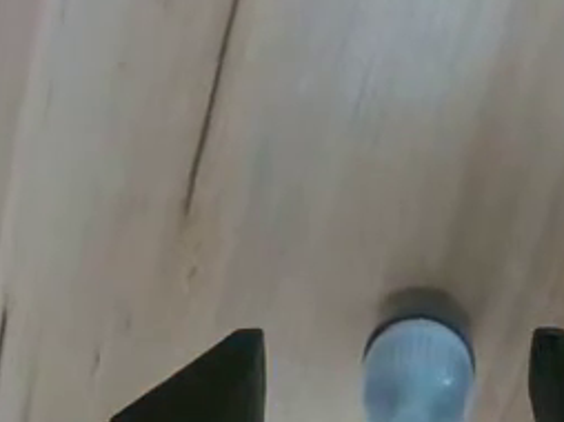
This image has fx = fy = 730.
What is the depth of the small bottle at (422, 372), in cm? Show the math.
True span ≈ 1.6 cm
Endpoints: (365, 372), (474, 372)
Span in the image = 474 − 365 = 109 px
Depth = focal length × true span / span in the image = 730 × 1.6 / 109 = 10.7 cm
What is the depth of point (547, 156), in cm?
13.3
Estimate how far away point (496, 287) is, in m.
0.138
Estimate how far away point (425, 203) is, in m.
0.137
